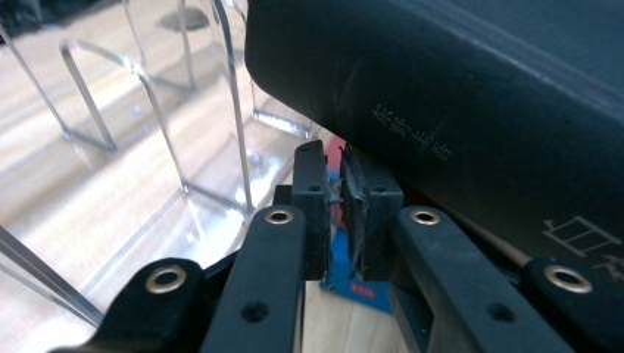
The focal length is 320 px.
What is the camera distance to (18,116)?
0.219 meters

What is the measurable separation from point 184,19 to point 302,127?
211 mm

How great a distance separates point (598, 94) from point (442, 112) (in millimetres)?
29

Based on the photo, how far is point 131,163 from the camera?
0.197 meters

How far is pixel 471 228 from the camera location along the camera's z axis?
0.288 feet

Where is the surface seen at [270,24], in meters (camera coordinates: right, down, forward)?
(-0.011, -0.040, 0.083)

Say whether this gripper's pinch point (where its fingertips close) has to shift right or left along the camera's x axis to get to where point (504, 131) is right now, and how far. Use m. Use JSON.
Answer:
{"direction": "right", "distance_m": 0.032}

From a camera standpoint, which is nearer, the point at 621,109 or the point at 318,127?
the point at 621,109

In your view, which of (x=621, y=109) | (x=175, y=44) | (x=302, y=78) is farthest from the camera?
(x=175, y=44)

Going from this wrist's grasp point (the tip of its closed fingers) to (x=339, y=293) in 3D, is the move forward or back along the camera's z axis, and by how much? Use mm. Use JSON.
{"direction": "forward", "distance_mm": 36}

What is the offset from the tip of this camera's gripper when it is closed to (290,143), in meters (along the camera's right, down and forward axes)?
(-0.024, -0.029, 0.108)

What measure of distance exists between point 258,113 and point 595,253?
0.206 m

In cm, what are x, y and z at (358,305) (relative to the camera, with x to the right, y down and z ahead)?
(2.3, 6.1, 15.0)

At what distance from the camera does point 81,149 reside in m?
0.202

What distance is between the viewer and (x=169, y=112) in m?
0.233

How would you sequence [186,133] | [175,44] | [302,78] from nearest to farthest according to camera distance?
[302,78] → [186,133] → [175,44]

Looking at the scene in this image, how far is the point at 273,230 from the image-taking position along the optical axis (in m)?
0.069

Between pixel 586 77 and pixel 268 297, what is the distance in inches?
3.00

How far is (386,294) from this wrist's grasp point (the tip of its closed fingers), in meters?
0.057

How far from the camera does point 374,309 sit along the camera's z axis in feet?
0.490

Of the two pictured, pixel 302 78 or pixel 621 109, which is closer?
pixel 621 109

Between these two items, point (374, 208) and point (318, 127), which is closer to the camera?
point (374, 208)

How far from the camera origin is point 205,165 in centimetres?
20.1

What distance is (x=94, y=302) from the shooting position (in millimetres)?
142

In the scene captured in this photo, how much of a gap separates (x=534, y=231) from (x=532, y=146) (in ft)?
0.076

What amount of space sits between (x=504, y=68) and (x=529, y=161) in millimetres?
21

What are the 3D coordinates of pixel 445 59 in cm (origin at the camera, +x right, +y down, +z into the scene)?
(3.0, -2.6, 6.9)
